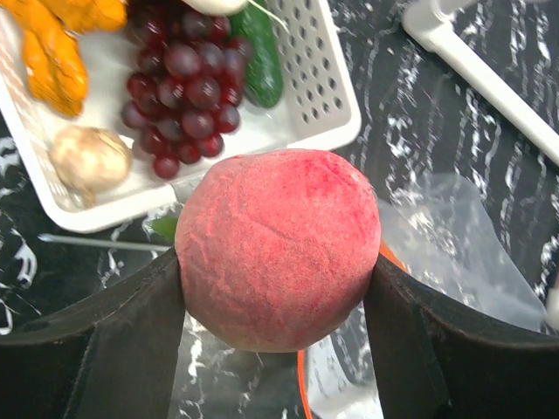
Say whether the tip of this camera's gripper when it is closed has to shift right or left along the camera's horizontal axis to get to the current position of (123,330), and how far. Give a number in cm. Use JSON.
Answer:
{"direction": "left", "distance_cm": 3.4}

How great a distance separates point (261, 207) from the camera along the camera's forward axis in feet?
0.379

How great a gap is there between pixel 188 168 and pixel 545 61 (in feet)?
1.675

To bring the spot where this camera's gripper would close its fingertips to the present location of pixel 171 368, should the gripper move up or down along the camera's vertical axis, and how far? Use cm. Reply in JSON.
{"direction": "down", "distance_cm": 3.4}

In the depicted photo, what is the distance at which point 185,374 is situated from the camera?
30.3cm

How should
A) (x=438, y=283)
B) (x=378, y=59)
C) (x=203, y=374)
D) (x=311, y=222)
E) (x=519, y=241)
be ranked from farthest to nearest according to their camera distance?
(x=519, y=241)
(x=438, y=283)
(x=378, y=59)
(x=203, y=374)
(x=311, y=222)

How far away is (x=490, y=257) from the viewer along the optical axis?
0.455 m

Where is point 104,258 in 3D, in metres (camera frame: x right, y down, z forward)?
(-0.130, 0.037, 0.279)

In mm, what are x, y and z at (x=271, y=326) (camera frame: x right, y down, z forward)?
(-3, 36, 117)

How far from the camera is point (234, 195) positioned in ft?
0.393

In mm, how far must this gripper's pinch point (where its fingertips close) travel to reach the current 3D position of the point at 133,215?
102

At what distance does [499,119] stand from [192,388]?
1.502 feet

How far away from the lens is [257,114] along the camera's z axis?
32.3cm

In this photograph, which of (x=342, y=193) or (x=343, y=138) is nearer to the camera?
(x=342, y=193)

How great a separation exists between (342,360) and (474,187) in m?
0.255

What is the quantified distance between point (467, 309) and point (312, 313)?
0.045 metres

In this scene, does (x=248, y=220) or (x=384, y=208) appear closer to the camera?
(x=248, y=220)

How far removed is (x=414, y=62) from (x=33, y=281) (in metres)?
0.407

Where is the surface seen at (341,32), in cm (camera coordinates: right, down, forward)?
(6.1, -17.2, 36.8)

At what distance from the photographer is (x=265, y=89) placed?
0.297 metres

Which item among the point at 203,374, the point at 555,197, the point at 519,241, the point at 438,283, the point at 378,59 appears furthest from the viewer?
the point at 555,197

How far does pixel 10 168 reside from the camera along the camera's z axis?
25.6cm

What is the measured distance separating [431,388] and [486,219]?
1.409 ft

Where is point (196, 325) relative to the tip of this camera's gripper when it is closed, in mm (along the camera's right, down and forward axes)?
(-66, 75, 158)

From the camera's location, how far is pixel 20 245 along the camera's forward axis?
258 mm

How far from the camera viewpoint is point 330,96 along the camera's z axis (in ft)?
0.932

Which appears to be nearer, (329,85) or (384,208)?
(329,85)
